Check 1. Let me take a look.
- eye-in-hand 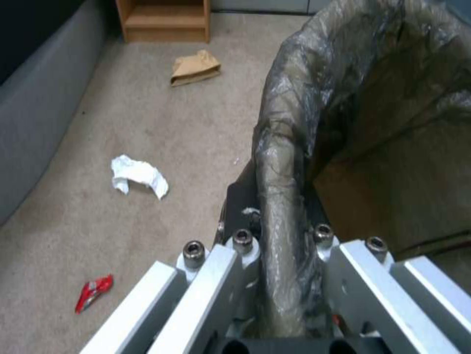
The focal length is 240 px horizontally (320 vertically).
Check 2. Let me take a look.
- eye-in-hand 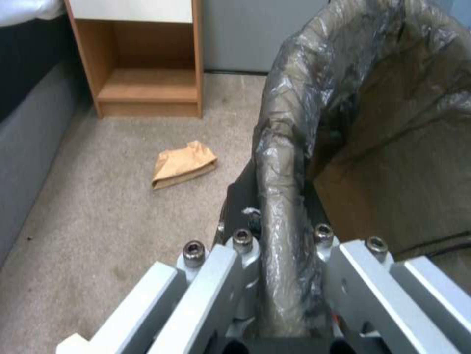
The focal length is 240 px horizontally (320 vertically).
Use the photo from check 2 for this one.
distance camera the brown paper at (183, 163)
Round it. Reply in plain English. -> It's about 28 inches away.
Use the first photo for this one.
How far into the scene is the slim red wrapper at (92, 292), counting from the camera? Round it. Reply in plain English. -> It's roughly 19 inches from the lens.
